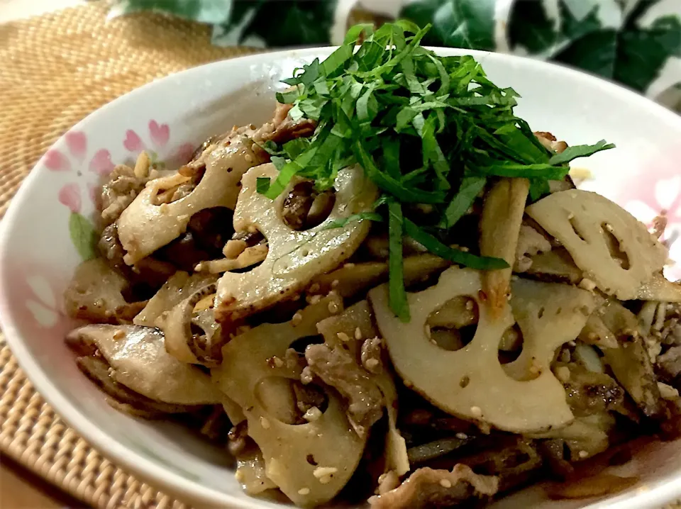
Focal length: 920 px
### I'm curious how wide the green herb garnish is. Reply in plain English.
Probably around 6.7 centimeters.

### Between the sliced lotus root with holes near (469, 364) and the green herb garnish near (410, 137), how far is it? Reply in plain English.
Just about 5.5 centimeters.

